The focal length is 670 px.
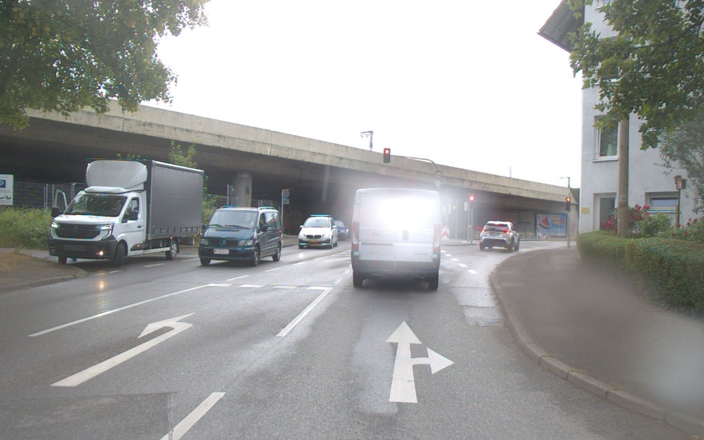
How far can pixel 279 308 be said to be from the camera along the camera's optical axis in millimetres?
11984

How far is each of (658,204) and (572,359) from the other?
18.0 metres

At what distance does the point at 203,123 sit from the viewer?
45.2 m

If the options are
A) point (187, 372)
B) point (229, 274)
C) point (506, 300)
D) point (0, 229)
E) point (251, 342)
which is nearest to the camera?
point (187, 372)

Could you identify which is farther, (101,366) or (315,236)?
(315,236)

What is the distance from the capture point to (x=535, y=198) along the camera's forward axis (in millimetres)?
78870

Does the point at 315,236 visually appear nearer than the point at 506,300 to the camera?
No

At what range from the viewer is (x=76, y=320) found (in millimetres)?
10592

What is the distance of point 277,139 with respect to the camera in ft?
163

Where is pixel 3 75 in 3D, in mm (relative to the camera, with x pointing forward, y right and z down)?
(18319, -9438, -3721)

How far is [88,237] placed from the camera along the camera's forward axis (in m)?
19.7

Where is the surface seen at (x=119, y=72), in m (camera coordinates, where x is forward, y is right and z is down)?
(18.51, -6.37, -3.86)

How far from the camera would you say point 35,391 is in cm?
624

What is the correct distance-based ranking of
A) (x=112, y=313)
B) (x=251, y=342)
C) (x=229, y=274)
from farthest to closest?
(x=229, y=274), (x=112, y=313), (x=251, y=342)

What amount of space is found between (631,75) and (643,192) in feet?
44.6

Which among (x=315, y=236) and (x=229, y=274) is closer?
(x=229, y=274)

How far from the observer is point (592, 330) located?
9.45m

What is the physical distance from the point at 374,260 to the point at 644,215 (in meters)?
9.24

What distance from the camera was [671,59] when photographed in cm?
1089

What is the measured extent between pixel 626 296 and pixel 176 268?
1279 centimetres

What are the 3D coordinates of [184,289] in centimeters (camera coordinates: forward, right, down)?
(1496, -371, 146)

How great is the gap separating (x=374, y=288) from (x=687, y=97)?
7374 mm

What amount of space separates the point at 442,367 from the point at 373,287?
8072 mm
